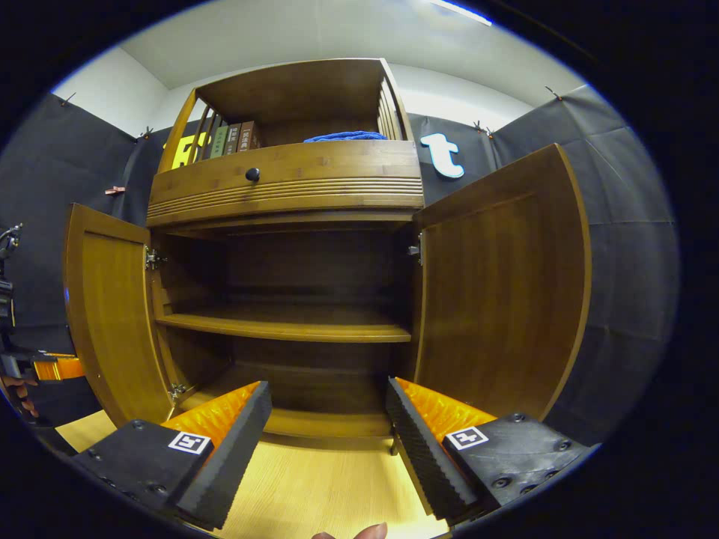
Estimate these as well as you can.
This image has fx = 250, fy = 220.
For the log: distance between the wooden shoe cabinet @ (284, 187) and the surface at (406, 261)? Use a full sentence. The actual distance between the wooden shoe cabinet @ (284, 187) and the surface at (406, 261) is close to 0.272 m.
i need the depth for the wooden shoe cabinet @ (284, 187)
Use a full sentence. Looking through the camera, the wooden shoe cabinet @ (284, 187) is about 0.360 m away.
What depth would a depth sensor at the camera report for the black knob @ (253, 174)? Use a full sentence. Measured from the camera, the black knob @ (253, 174) is 0.340 m away.
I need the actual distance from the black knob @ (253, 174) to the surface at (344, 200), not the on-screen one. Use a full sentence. Measured in 3D, the distance from the black knob @ (253, 174) to the surface at (344, 200) is 0.160 m.
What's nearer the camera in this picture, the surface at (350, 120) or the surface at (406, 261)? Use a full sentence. Of the two, the surface at (350, 120) and the surface at (406, 261), the one nearest the camera is the surface at (406, 261).
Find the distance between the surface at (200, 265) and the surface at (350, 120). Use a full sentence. The straight-line distance between the surface at (200, 265) and the surface at (350, 120) is 0.790 m.
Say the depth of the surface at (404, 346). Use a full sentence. The surface at (404, 346) lies at roughly 0.457 m from the camera.
